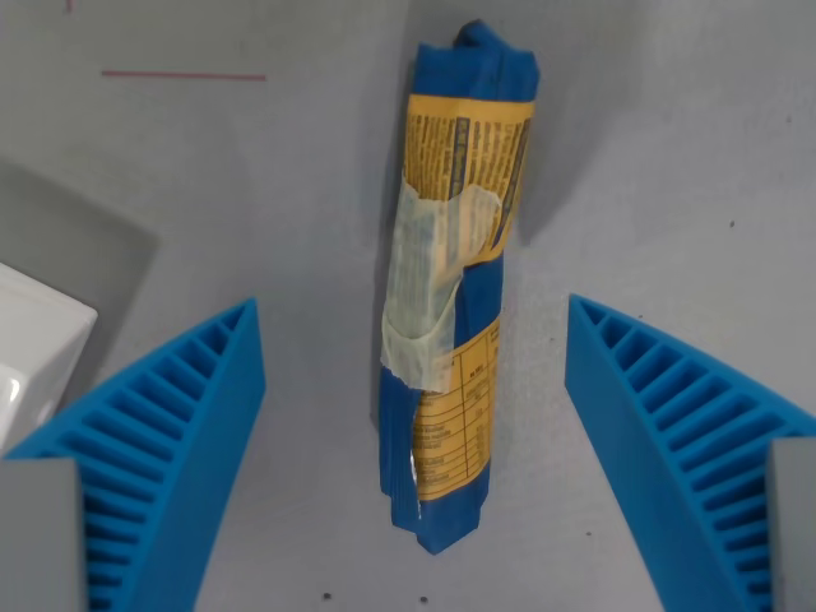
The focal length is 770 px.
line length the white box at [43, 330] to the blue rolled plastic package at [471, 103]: 5.4 in
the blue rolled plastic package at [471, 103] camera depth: 7.2 in
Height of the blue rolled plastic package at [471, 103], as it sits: 1.4 in
